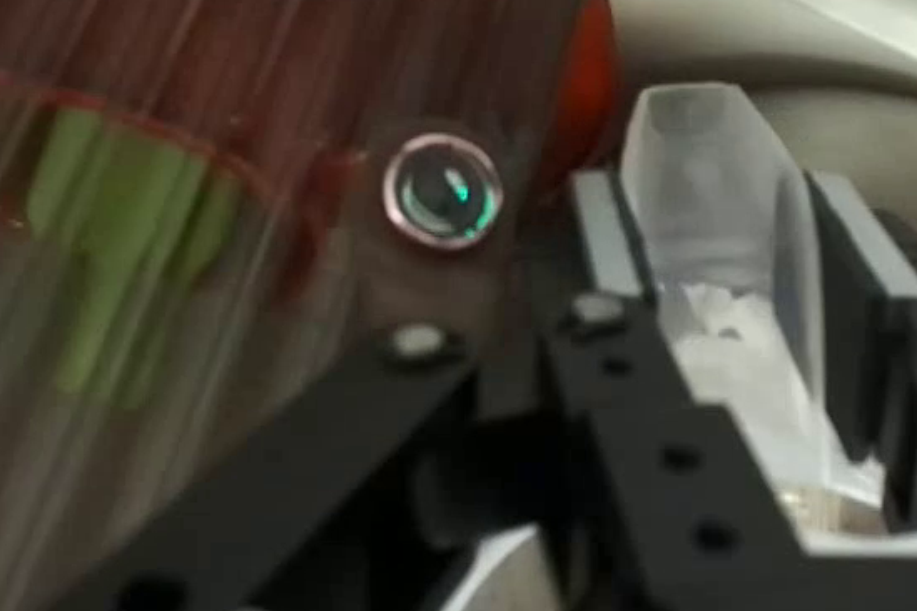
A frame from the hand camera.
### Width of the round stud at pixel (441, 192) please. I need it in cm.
1.5

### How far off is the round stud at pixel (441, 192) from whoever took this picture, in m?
0.155

